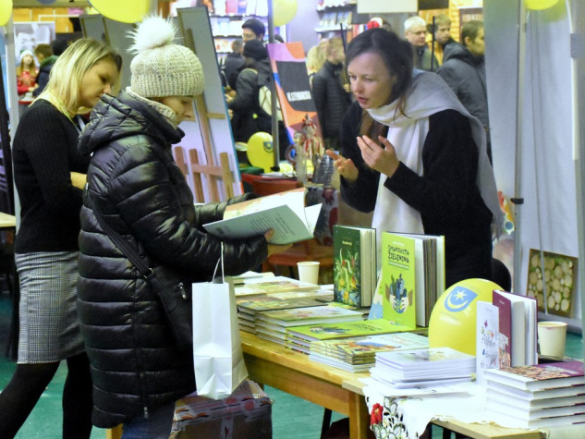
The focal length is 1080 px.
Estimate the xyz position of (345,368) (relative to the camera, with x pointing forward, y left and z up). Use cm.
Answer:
(277, -13, -38)

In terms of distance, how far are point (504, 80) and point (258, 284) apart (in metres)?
2.78

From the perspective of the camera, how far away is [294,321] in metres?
3.11

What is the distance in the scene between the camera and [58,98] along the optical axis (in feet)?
12.2

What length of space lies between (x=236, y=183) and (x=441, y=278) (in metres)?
2.84

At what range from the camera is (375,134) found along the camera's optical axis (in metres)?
4.16

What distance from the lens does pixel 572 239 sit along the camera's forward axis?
5.85m

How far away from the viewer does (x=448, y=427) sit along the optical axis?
237 centimetres

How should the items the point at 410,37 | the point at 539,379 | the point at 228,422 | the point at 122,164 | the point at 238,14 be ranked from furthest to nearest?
the point at 238,14
the point at 410,37
the point at 228,422
the point at 122,164
the point at 539,379

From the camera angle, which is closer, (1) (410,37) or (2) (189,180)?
(2) (189,180)

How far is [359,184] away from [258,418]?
3.85 feet

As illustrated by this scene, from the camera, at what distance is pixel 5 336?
6.45m

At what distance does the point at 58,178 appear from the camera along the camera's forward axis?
3622 millimetres

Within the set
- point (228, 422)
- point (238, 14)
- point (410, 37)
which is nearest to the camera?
point (228, 422)

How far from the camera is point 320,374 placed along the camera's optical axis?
9.17 feet

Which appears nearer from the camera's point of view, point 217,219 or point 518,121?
point 217,219

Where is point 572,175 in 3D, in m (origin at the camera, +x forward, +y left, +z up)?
(5.75, -1.46, 0.23)

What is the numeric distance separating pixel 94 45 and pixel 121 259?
1.16 meters

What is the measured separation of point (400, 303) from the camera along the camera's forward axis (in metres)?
3.09

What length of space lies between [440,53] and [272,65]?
15.8 feet

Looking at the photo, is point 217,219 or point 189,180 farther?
point 189,180

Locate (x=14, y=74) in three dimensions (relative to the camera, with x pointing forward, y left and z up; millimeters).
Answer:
(5338, 1389, 724)

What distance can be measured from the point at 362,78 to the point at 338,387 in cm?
143
